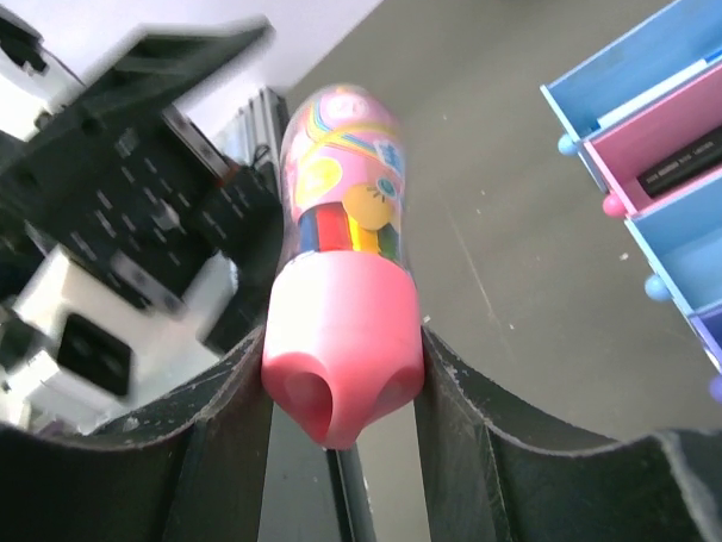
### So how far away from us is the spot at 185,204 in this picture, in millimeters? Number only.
247

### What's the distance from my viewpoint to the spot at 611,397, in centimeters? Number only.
34.6

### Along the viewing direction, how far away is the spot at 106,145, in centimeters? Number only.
19.0

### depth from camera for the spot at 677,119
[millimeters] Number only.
344

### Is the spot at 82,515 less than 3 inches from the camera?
Yes

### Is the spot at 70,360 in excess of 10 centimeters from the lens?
Yes

